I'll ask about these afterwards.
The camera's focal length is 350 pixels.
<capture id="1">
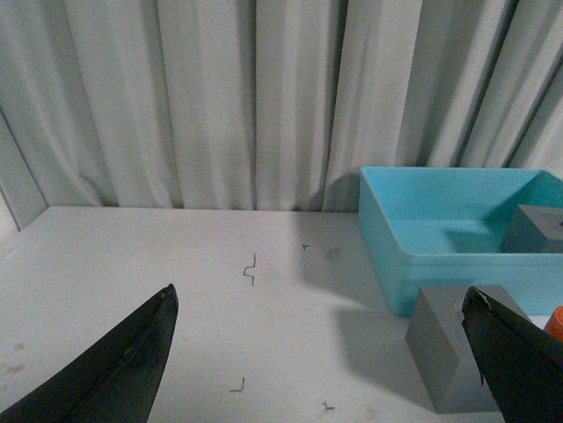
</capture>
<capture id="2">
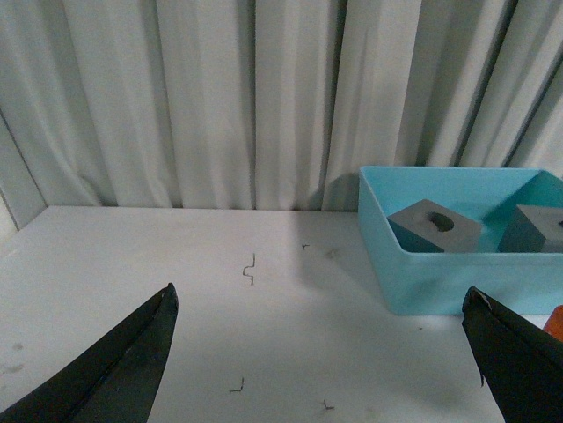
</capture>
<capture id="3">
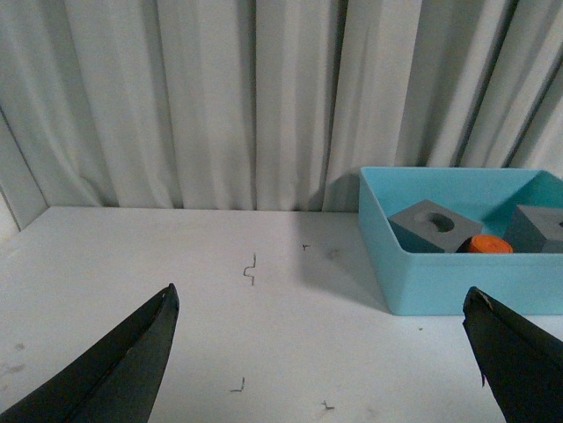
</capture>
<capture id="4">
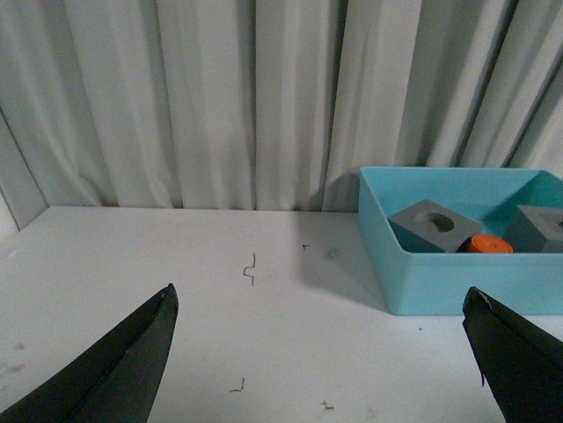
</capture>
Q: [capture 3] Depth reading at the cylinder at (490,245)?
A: Close to 42.7 centimetres.
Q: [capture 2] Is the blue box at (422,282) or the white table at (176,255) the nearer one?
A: the blue box
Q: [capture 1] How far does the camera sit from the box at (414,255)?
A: 37.1 centimetres.
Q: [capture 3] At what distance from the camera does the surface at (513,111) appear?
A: Around 52.8 centimetres.
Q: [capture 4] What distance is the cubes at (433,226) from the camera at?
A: That's 46.4 centimetres.
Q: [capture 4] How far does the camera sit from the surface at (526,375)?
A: About 7.7 centimetres.
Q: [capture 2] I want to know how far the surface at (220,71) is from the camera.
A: 50.4 centimetres from the camera.
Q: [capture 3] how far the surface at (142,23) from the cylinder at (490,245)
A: Close to 54.1 centimetres.
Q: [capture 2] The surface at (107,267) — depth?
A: Roughly 50.9 centimetres.
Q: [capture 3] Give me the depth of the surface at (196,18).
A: The surface at (196,18) sits about 46.4 centimetres away.
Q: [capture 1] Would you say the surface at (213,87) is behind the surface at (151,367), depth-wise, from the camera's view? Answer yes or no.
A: yes
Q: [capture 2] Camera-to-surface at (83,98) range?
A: 54.4 centimetres or so.
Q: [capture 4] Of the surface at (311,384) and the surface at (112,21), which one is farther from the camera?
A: Probably the surface at (112,21).
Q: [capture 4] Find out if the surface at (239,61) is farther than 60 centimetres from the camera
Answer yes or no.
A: no
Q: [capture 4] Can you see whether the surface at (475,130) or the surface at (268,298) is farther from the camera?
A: The surface at (475,130) is the more distant one.
